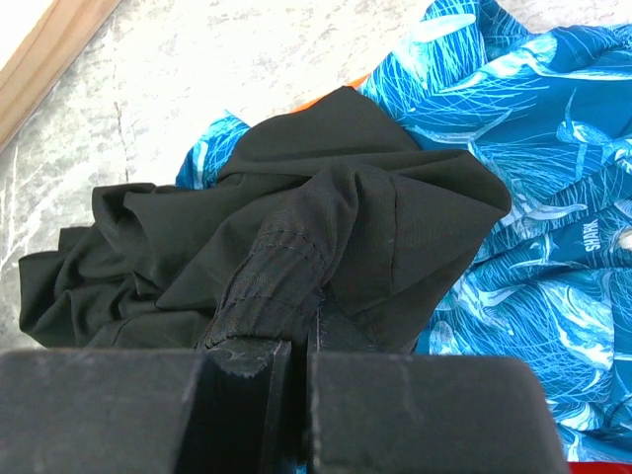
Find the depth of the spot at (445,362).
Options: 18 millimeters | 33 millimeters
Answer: 33 millimeters
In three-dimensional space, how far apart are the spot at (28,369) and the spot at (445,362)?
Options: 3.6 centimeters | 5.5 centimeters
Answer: 3.6 centimeters
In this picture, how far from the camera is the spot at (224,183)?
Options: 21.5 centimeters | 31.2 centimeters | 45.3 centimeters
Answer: 21.5 centimeters
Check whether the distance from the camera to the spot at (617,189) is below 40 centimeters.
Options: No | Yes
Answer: Yes
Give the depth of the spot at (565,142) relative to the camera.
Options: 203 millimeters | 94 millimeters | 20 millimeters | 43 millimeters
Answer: 203 millimeters
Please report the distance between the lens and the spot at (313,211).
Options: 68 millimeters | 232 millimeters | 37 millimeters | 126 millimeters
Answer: 126 millimeters
